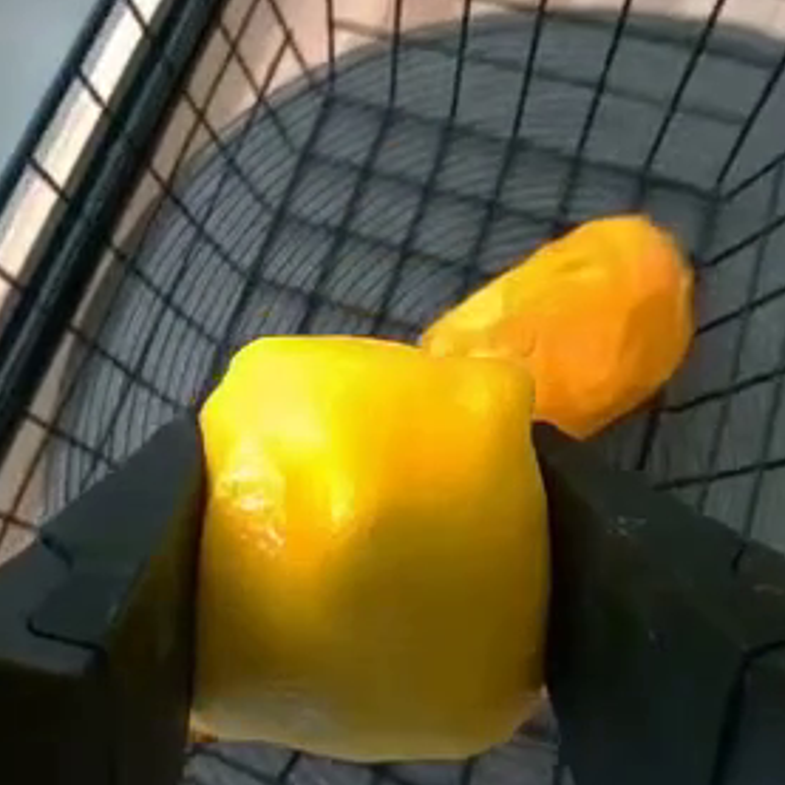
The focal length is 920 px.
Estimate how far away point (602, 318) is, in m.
0.273
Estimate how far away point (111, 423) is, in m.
0.339
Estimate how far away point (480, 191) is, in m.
0.351
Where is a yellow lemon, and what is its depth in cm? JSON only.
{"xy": [378, 542], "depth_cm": 8.6}
